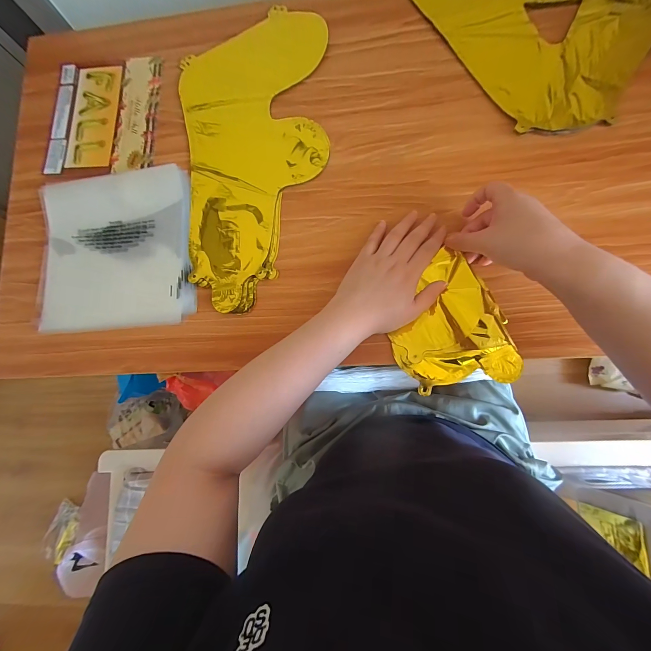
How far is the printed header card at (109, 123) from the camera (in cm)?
44.4
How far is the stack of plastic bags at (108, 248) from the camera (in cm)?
40.0
